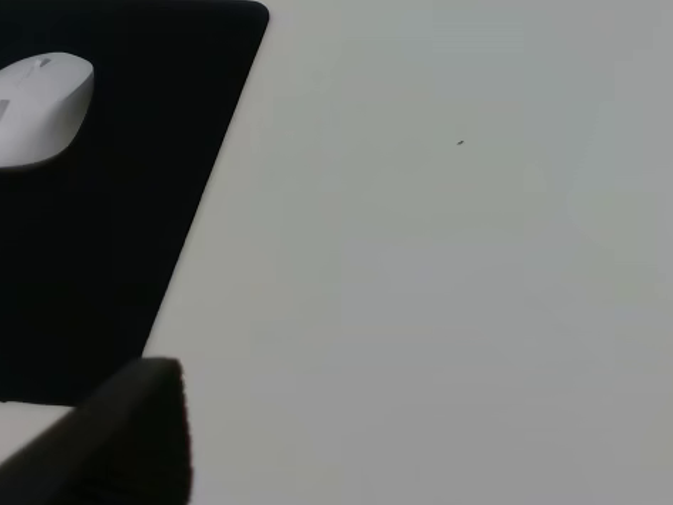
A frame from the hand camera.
Q1. Is the mouse to your left, gripper-wise? Yes or no?
A1. yes

Q2. The mouse: still ahead of the fingertips after they advance 20 cm in the direction they face? Yes or no?
A2. yes

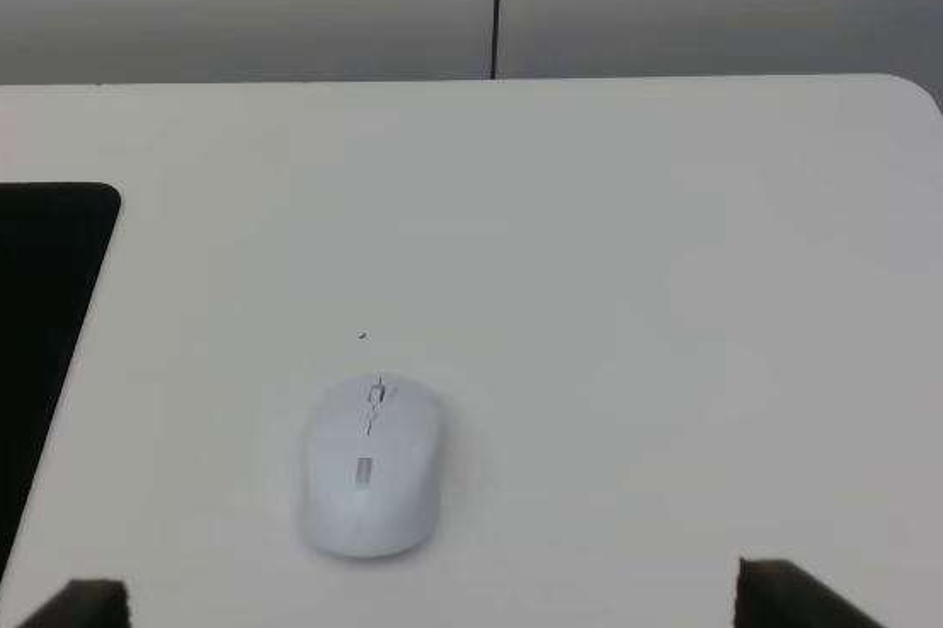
Q3. The mouse at column 368, row 467: still ahead of the fingertips after they advance 18 cm in the direction they face? Yes or no?
A3. yes

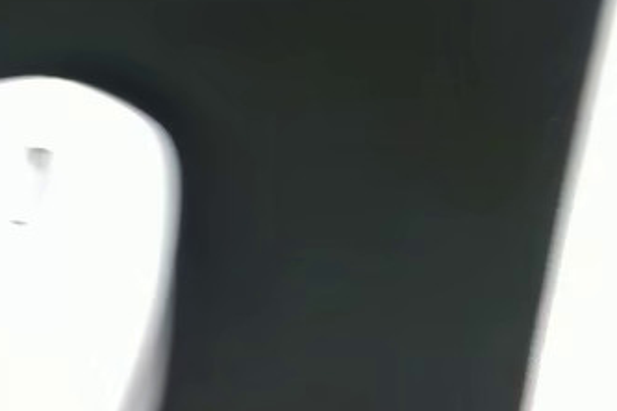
Q4. The mouse: still ahead of the fingertips after they advance 29 cm in the direction they face? Yes or no?
A4. no

